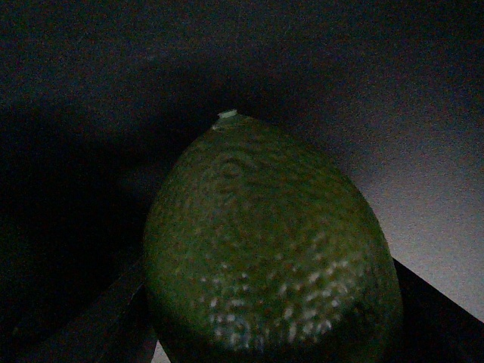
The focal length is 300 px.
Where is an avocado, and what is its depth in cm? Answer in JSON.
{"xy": [272, 249], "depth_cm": 6.0}
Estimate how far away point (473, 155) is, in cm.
10.9
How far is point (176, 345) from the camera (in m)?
0.065
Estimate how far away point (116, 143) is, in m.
0.109
